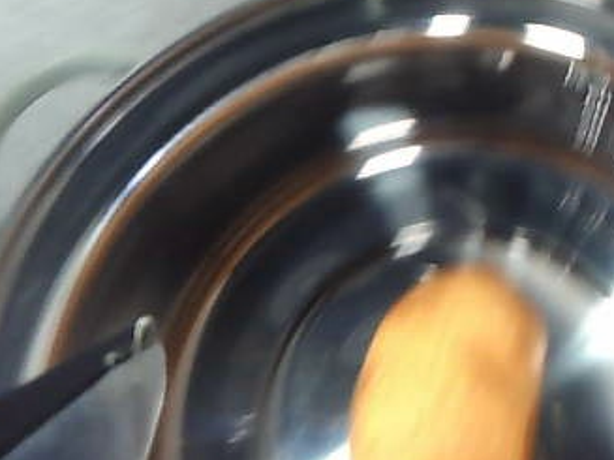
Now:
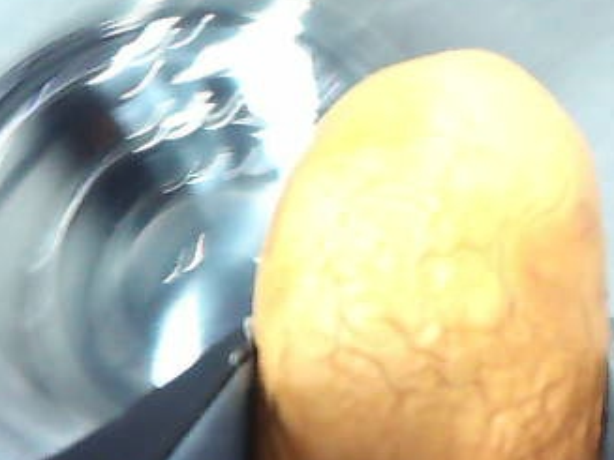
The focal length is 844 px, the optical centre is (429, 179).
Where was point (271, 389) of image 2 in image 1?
moved
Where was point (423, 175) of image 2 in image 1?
moved
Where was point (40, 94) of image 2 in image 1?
[178, 140]
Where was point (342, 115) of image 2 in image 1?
moved
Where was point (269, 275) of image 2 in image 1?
moved
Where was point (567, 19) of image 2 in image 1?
out of view
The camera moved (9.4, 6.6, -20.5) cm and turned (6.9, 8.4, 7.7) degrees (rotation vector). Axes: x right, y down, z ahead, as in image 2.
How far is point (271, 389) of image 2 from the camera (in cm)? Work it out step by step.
In image 1: it moved, so can't triangulate
Depth by eye: about 11.6 cm
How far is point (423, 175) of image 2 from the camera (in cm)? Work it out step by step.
In image 1: it moved, so can't triangulate
Depth by eye: about 11.5 cm
